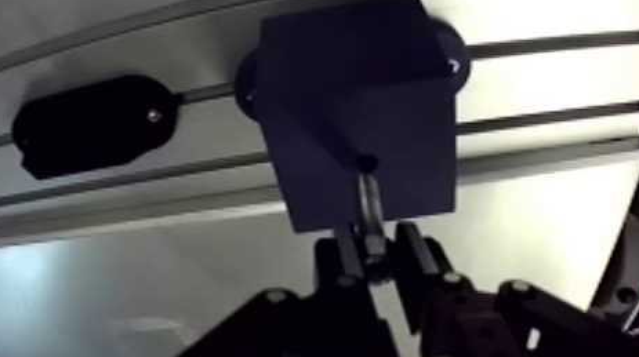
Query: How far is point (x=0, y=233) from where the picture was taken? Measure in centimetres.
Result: 33.7 centimetres.
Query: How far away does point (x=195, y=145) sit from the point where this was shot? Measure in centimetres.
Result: 29.5 centimetres.
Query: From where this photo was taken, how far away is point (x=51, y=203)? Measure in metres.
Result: 0.325 metres.
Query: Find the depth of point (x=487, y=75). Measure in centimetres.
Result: 26.6 centimetres.
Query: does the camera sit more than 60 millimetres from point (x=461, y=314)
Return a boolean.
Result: True
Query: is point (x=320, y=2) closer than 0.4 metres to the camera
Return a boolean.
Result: True
